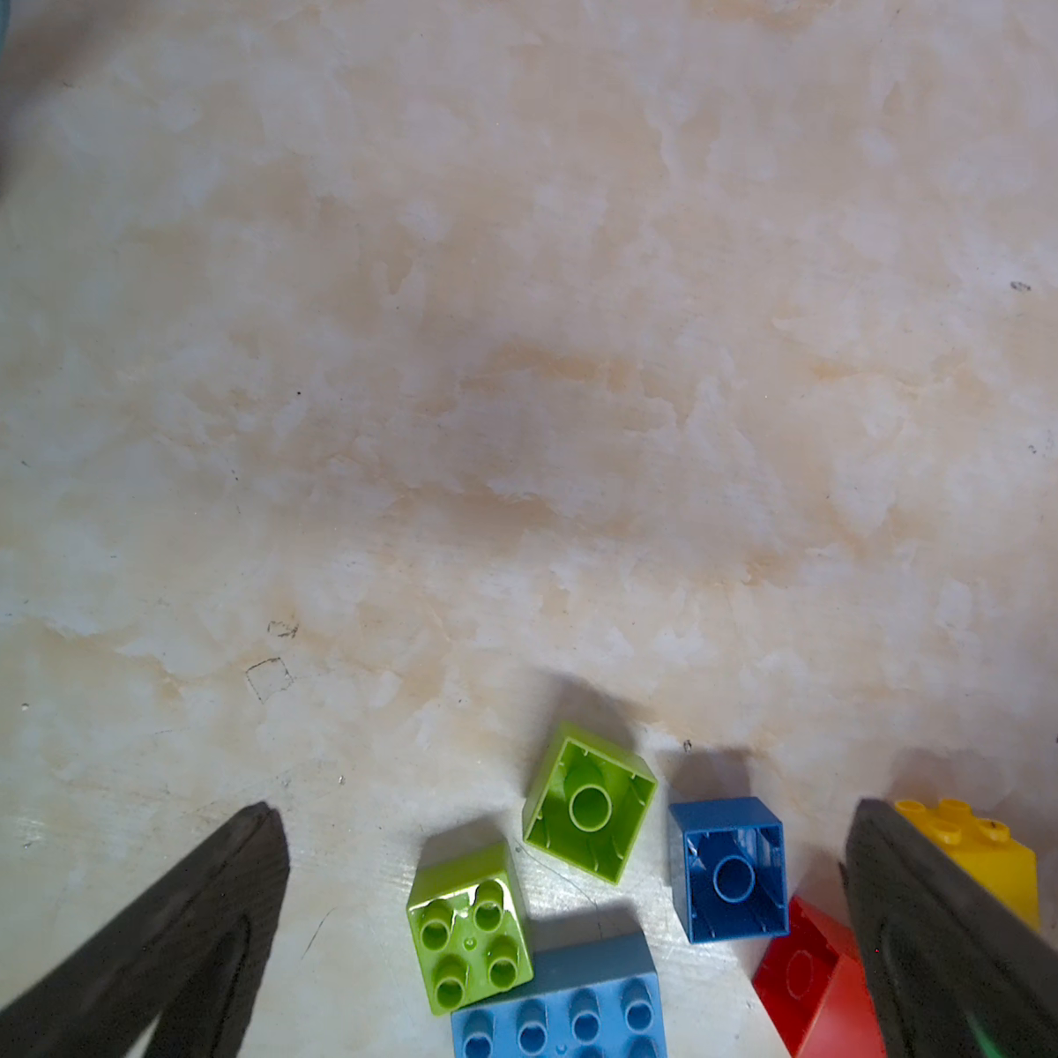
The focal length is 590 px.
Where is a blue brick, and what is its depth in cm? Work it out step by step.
Pixel: (587, 1011)
Endpoints: (451, 1017), (659, 994)
Size in the image = √((659 - 451)² + (1017 - 994)²) = 209 px
Real size ≈ 6.2 cm
Distance = focal length · real size / size in the image = 590 · 6.2 / 209 = 17.5 cm
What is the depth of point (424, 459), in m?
0.204
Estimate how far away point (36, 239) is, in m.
0.198
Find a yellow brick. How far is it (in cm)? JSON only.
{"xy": [975, 843], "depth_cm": 18.4}
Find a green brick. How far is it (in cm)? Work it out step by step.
Pixel: (464, 901)
Endpoints: (415, 942), (521, 915)
Size in the image = √((521 - 415)² + (942 - 915)²) = 109 px
Real size ≈ 3.2 cm
Distance = focal length · real size / size in the image = 590 · 3.2 / 109 = 17.3 cm
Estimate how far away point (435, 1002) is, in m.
0.170
